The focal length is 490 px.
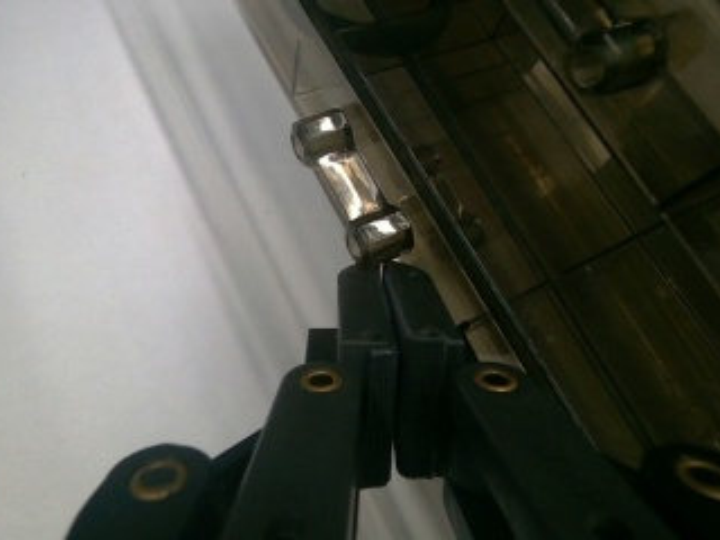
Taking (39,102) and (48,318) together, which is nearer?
(48,318)

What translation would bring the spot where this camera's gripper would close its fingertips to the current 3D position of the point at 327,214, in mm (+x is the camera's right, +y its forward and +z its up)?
(-14, 45, 24)

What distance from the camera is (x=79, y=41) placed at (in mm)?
163

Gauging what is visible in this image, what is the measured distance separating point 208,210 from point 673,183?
11.9 centimetres

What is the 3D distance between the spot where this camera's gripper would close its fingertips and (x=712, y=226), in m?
0.064

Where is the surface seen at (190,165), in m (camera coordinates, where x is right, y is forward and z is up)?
(-0.054, 0.154, 0.034)

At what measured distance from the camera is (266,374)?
5.31 inches

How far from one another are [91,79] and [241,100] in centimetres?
5.0

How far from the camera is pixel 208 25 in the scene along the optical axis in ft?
0.581

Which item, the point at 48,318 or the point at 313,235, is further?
the point at 313,235

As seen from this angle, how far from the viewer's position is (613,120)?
0.090 meters

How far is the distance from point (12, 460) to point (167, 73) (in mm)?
127

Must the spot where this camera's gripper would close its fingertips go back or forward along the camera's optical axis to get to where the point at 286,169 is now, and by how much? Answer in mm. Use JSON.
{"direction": "forward", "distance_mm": 48}

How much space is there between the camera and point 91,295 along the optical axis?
0.435 ft

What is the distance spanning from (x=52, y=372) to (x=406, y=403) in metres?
0.101

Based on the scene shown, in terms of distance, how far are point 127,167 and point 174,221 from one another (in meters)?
0.024

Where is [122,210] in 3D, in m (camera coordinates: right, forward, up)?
(-0.071, 0.144, 0.018)

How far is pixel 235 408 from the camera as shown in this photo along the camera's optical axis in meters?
0.130

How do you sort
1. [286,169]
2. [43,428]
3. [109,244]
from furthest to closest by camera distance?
[286,169] > [109,244] > [43,428]

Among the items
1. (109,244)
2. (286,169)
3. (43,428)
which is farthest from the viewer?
(286,169)

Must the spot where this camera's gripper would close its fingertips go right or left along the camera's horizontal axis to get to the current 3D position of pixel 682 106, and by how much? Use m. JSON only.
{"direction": "right", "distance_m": 0.048}

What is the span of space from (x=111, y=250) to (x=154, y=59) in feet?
0.241

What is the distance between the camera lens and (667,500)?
0.051 metres

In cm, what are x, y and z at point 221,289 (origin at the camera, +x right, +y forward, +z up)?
(-4.0, 14.1, -0.6)

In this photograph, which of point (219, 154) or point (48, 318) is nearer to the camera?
point (48, 318)

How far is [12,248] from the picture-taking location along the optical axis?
0.436ft

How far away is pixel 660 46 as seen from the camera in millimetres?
79
